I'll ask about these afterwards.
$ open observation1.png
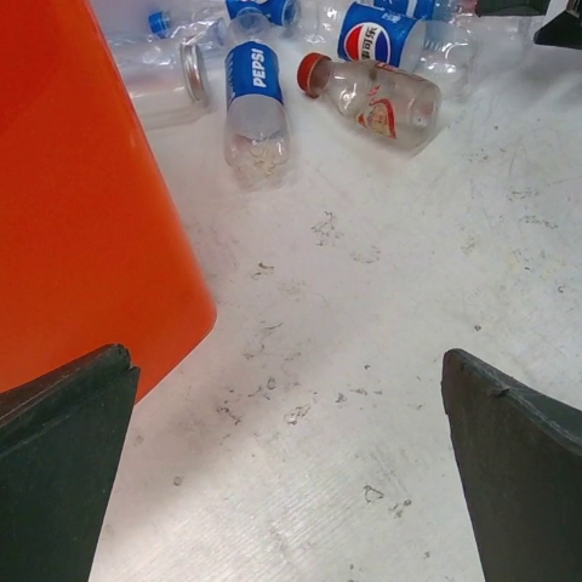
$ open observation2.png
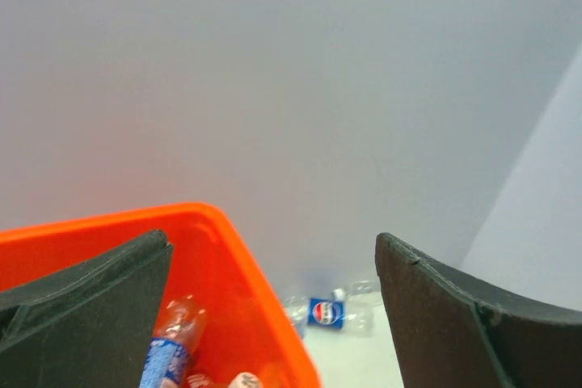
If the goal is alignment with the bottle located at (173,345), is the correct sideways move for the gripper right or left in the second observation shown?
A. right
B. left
B.
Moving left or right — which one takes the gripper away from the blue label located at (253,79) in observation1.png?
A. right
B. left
A.
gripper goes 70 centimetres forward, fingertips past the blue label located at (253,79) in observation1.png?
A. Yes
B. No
A.
